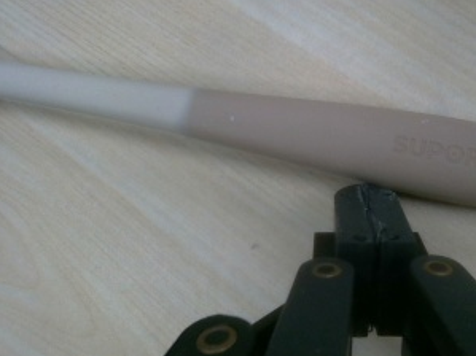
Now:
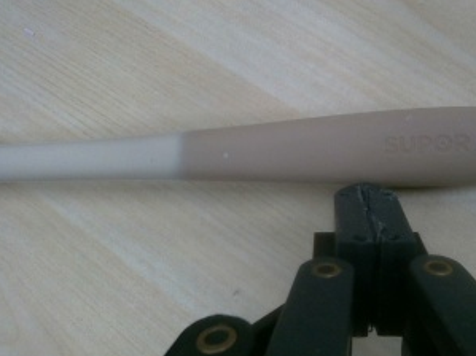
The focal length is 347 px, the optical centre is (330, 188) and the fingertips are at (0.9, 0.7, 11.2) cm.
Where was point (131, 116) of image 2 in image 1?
[150, 64]
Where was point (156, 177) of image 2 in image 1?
[161, 127]
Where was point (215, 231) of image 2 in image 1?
[235, 184]
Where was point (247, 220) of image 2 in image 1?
[268, 174]
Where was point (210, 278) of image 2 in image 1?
[229, 232]
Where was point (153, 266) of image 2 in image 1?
[171, 217]
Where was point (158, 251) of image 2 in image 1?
[176, 202]
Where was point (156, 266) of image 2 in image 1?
[174, 217]
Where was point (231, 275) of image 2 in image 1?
[249, 229]
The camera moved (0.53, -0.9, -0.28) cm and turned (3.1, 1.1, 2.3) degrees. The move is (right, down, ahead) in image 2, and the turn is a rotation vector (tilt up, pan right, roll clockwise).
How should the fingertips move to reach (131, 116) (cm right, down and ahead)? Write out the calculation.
Match in image 1: (150, 64)
Lens distortion: small
Corrected for the turn = (150, 64) rotated by (-3.1, -1.1, -2.3) degrees = (140, 91)
Disparity in y = 91 − 116 = -25 px
Pixels from centre = 91 − 188 = -97 px
Depth = (focal length × move down − pixels from centre × move ahead) / disparity = (347 × (-0.9) − (-97) × (-0.28)) / (-25) = (-312.3 − 27.16) / (-25) = -339.46 / (-25) = 13.6 cm
Right of the camera = (x − centre x) × depth / focal length = (131 − 330) × 13.6 / 347 = -7.8 cm
Down from the camera = (y − centre y) × depth / focal length = (116 − 188) × 13.6 / 347 = -2.8 cm
Offset = (right, down, depth) − fingertips = (-7.8, -2.8, 13.6) − (0.9, 0.7, 11.2) = (-8.7, -3.5, 2.4) cm
Between the fingers? no
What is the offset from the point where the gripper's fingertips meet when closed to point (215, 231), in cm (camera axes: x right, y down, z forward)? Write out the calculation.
Match in image 1: (235, 184)
Lens distortion: small
Corrected for the turn = (235, 184) rotated by (-3.1, -1.1, -2.3) degrees = (228, 207)
Disparity in y = 207 − 231 = -24 px
Pixels from centre = 207 − 188 = 19 px
Depth = (focal length × move down − pixels from centre × move ahead) / disparity = (347 × (-0.9) − 19 × (-0.28)) / (-24) = (-312.3 − (-5.32)) / (-24) = -306.98 / (-24) = 12.8 cm
Right of the camera = (x − centre x) × depth / focal length = (215 − 330) × 12.8 / 347 = -4.2 cm
Down from the camera = (y − centre y) × depth / focal length = (231 − 188) × 12.8 / 347 = 1.6 cm
Offset = (right, down, depth) − fingertips = (-4.2, 1.6, 12.8) − (0.9, 0.7, 11.2) = (-5.1, 0.9, 1.6) cm
Between the fingers? no
